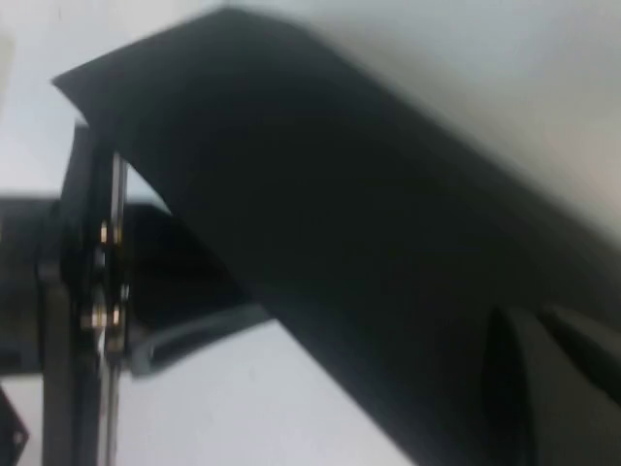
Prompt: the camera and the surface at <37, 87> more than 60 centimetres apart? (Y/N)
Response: N

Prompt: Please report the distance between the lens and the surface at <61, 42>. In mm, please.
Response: approximately 394 millimetres

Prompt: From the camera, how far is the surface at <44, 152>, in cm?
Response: approximately 39.9 centimetres

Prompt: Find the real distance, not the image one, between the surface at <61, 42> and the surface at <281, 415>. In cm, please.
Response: approximately 28.9 centimetres

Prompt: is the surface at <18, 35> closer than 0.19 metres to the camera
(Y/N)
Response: N

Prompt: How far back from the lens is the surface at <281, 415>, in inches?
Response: approximately 10.7 inches

